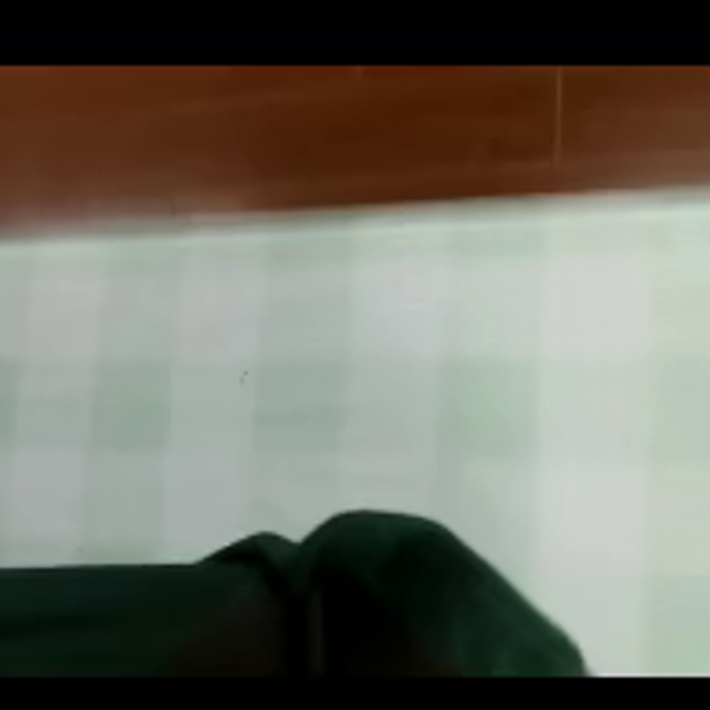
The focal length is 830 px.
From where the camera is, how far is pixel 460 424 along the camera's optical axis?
347 millimetres

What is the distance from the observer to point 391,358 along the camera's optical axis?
1.186ft

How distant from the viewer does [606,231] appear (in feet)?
1.180

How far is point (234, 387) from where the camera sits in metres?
0.371

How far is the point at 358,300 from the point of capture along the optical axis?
372mm

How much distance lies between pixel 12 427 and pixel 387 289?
18.6 cm

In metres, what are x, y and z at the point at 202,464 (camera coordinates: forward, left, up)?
(0.360, 0.067, -0.048)

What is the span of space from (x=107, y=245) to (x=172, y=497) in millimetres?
130

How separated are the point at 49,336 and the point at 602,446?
0.827 feet

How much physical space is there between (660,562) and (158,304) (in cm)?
24.1

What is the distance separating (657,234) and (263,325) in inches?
6.63

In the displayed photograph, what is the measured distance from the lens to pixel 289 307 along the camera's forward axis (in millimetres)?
377

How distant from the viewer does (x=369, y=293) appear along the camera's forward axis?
1.222 ft

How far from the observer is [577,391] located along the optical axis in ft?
1.125

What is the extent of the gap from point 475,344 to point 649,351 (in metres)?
0.068

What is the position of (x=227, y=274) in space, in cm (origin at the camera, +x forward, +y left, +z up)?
(38.7, 5.9, 3.7)

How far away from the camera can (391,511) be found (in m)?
0.347

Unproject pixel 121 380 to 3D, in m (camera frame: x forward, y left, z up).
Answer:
(0.377, 0.107, -0.011)
